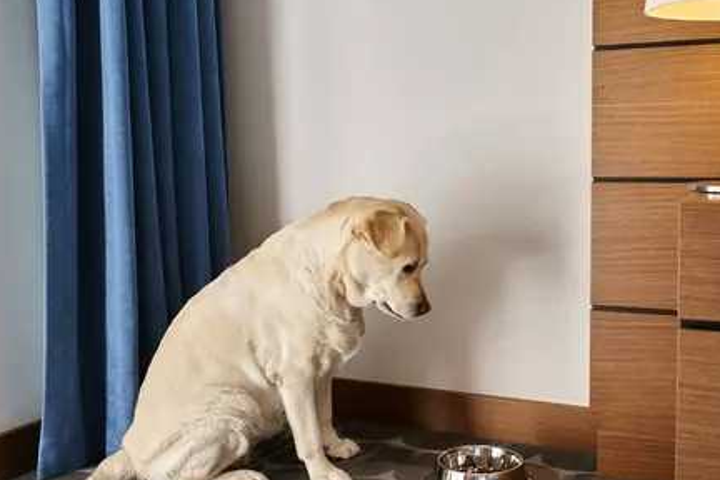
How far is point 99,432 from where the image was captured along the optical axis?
8.79 ft

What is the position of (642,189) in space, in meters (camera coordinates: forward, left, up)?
(2.27, -0.70, 0.13)

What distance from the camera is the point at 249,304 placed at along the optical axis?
2380mm

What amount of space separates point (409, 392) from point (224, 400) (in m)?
0.74

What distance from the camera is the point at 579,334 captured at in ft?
8.44

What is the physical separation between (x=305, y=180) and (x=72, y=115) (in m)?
0.78

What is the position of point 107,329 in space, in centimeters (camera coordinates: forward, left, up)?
(260, 72, -25)

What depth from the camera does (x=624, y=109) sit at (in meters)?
2.27

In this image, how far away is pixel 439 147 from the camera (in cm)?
272

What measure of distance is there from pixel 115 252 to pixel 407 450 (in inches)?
39.4

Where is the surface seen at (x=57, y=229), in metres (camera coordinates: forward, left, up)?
(2.47, 0.81, 0.03)

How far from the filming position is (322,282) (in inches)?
90.6

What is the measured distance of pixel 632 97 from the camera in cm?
226

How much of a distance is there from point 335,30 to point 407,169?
0.49m

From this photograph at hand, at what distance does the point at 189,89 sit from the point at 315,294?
0.90 m

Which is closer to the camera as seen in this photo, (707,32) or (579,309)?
(707,32)

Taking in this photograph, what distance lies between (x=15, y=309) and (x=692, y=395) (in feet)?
5.84

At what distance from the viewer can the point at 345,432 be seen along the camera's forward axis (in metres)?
2.83

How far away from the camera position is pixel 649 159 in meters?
2.26

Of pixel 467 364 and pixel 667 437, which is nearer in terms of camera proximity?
pixel 667 437

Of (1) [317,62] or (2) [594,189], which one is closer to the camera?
(2) [594,189]
